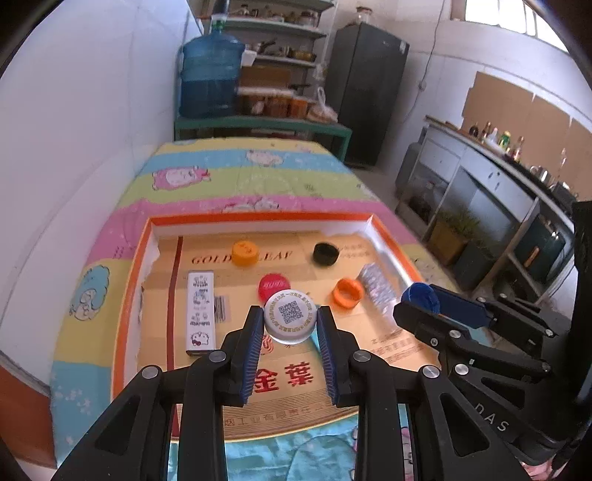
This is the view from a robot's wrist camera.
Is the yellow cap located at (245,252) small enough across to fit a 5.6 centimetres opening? Yep
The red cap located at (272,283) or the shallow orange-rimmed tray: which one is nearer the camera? shallow orange-rimmed tray
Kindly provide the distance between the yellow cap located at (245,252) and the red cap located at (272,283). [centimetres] 5.2
